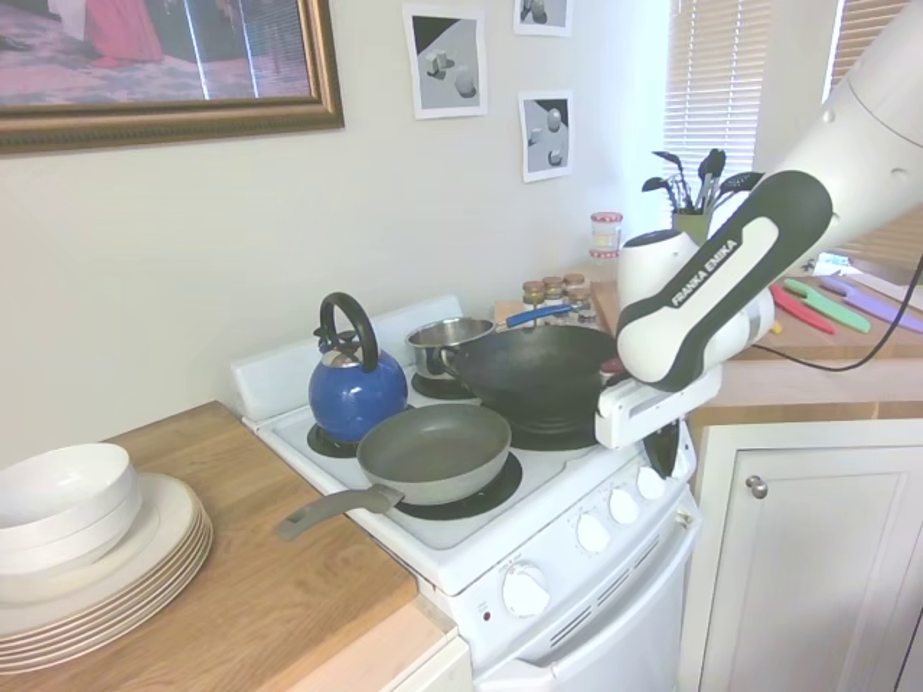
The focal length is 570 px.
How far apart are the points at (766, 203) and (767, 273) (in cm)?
5.4
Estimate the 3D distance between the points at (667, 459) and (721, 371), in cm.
14.0
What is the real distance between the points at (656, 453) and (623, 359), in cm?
24.7
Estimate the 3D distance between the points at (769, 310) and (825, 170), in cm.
20.0
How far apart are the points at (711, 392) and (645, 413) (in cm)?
12.1
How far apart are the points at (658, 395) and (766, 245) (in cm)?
31.2
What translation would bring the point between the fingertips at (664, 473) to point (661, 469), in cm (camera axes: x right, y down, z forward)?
-0.9, -0.9, -1.5
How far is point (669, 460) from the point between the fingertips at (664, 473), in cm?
3.0
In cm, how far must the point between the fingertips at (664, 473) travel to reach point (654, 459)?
3.2
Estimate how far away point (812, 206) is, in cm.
41.3
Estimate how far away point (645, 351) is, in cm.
55.3
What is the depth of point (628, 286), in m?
0.661
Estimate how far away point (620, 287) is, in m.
0.675
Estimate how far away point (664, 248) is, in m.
0.625
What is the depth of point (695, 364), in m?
0.533
